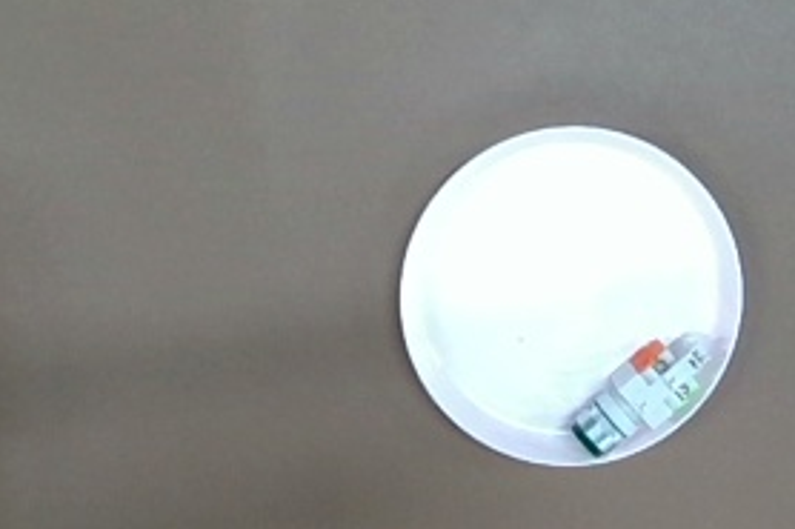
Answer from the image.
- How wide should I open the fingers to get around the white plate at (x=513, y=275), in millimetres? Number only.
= 186
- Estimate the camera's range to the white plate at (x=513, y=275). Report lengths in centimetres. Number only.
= 60.7
